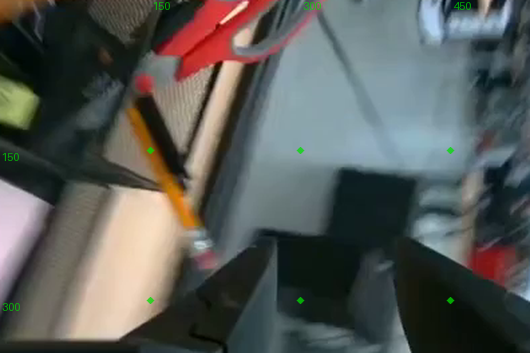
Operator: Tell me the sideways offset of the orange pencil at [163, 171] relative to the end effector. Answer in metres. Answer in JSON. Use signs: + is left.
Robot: {"left_m": 0.079}
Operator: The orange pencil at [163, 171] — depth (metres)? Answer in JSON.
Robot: {"answer_m": 0.227}
